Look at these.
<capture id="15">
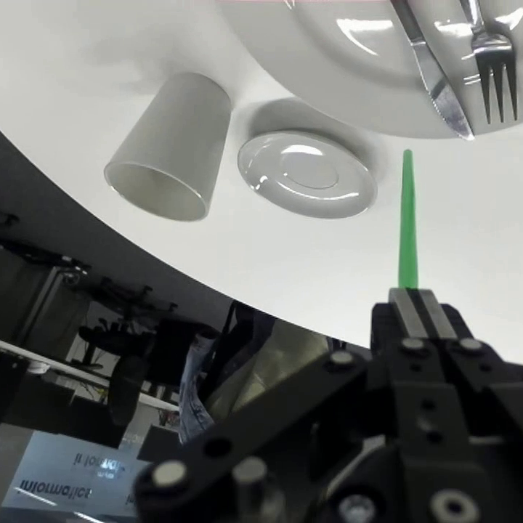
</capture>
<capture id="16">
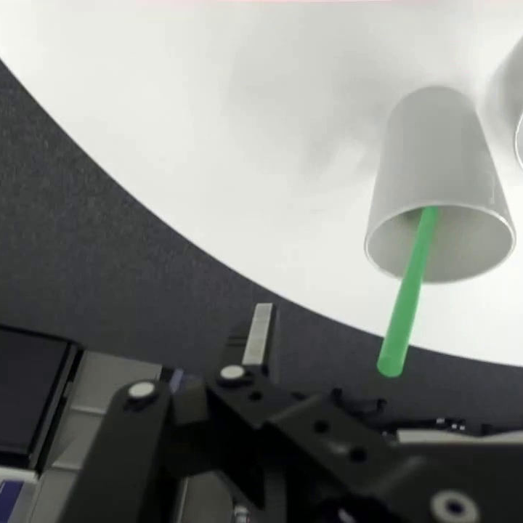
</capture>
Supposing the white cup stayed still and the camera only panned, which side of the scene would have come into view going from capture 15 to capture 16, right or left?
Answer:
left
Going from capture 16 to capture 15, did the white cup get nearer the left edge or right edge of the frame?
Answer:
left edge
